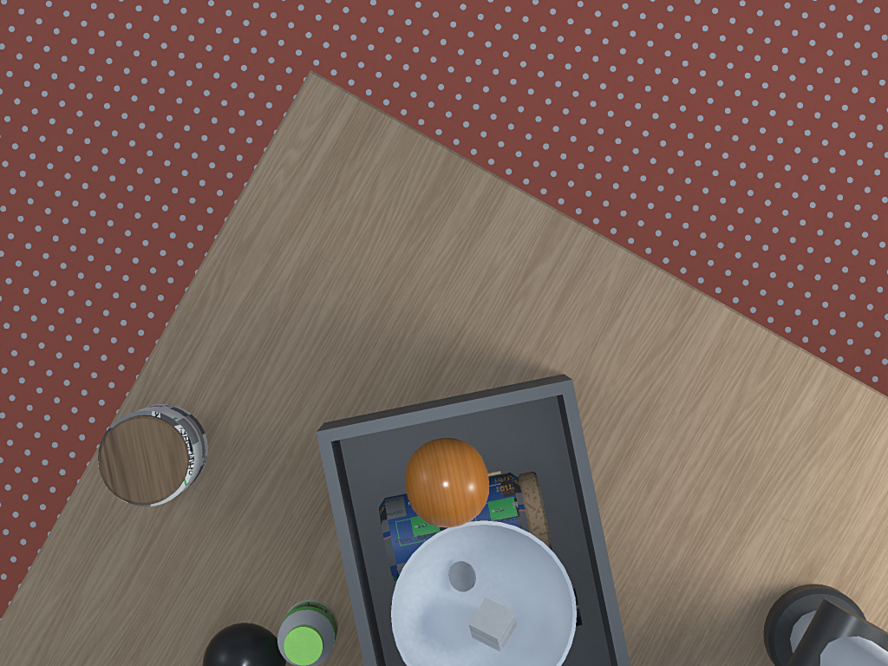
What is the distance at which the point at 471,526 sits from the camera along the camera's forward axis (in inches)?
69.63

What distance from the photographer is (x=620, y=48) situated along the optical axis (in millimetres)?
2695

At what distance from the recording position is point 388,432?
1.860 m

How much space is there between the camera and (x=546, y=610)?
1.788m

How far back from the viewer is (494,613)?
69.53 inches

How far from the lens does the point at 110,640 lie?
1866 millimetres

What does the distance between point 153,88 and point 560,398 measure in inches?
41.57

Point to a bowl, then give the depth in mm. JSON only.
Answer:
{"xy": [499, 579], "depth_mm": 1797}

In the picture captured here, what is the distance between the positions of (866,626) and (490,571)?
0.295 metres

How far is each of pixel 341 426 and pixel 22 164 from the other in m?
1.071

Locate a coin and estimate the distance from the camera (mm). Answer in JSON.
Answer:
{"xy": [462, 576], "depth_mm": 1788}

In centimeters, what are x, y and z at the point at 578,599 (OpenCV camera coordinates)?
(11.0, 21.8, 186.3)

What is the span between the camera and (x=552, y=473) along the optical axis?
1.861 meters

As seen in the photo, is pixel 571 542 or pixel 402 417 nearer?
pixel 402 417

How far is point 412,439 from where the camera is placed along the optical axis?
6.104 ft

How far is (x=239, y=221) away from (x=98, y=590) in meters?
0.323

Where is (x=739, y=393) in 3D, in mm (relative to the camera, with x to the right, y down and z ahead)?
(241, 49, 1863)

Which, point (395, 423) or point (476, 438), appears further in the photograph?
point (476, 438)

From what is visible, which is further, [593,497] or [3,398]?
[3,398]
